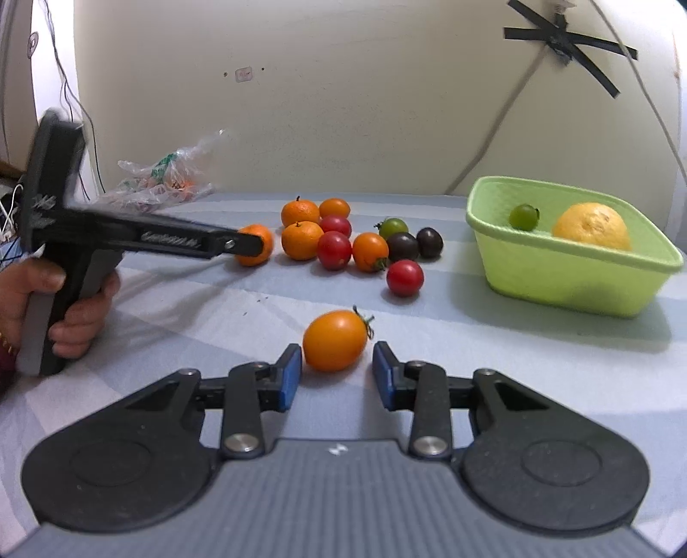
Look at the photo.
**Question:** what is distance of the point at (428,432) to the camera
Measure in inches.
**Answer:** 2.4 inches

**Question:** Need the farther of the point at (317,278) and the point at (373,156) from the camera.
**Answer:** the point at (373,156)

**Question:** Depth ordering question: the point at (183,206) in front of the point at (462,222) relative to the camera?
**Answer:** no

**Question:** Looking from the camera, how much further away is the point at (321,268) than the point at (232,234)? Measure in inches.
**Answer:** 2.1 inches

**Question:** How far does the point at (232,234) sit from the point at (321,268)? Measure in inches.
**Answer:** 3.3 inches

